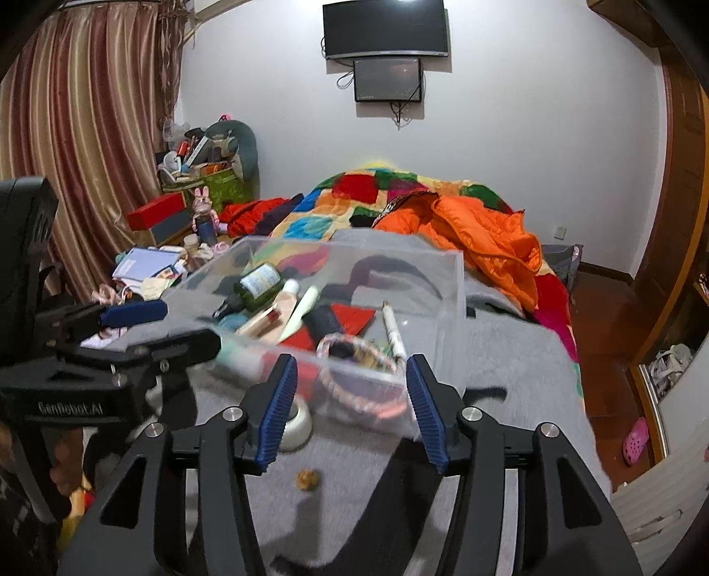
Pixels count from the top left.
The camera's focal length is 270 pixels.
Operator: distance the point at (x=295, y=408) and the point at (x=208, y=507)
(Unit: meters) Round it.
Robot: approximately 0.14 m
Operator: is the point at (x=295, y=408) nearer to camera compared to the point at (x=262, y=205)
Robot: yes
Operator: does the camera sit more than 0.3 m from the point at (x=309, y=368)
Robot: no
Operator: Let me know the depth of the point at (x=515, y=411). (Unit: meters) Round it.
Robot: approximately 0.18 m
